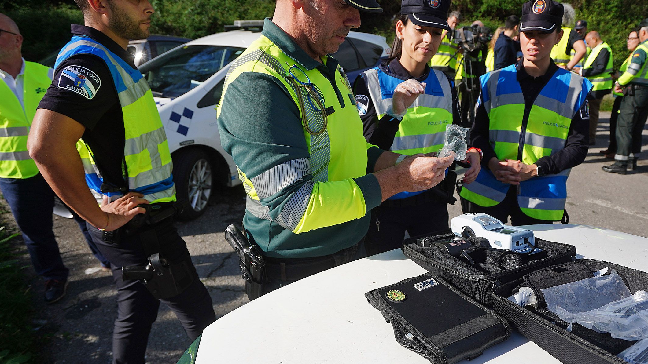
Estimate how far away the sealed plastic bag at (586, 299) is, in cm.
115.9
